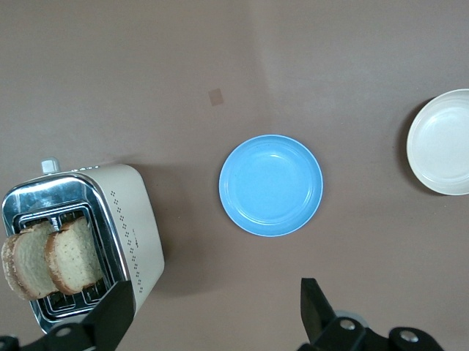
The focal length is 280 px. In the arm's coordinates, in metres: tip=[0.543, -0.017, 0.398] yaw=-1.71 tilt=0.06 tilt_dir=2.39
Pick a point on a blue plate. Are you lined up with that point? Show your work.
Blue plate: at (271, 177)
Spot straight below the gripper: (238, 182)
Error right in the picture ≈ 0.064 m
Error up in the picture ≈ 0.009 m
Picture right, in the arm's axes = (cos(yaw), sin(yaw)) = (cos(-1.71), sin(-1.71)) = (-0.139, -0.990)
Picture up, in the arm's axes = (-sin(yaw), cos(yaw)) = (0.990, -0.139)
Move = error right × picture right + error up × picture up = 0.064 × (-0.139, -0.990) + 0.009 × (0.990, -0.139) = (0.000, -0.065) m
New position = tip + move = (0.543, -0.017) + (0.000, -0.065) = (0.543, -0.082) m
Length of the move = √(0.000² + (-0.065)²) = 0.065 m
Lined up (within 0.02 m)? 0.065 ≥ 0.02, so no
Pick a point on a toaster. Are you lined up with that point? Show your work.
Toaster: at (108, 195)
Spot straight below the gripper: (238, 182)
Error right in the picture ≈ -0.185 m
Error up in the picture ≈ 0.008 m (as if seen from straight overhead; perspective puts the point's pixel below the landing spot)
Picture right, in the arm's axes = (cos(yaw), sin(yaw)) = (cos(-1.71), sin(-1.71)) = (-0.139, -0.990)
Picture up, in the arm's axes = (-sin(yaw), cos(yaw)) = (0.990, -0.139)
Move = error right × picture right + error up × picture up = -0.185 × (-0.139, -0.990) + 0.008 × (0.990, -0.139) = (0.034, 0.182) m
New position = tip + move = (0.543, -0.017) + (0.034, 0.182) = (0.577, 0.165) m
Length of the move = √(0.034² + 0.182²) = 0.185 m
Lined up (within 0.02 m)? 0.185 ≥ 0.02, so no
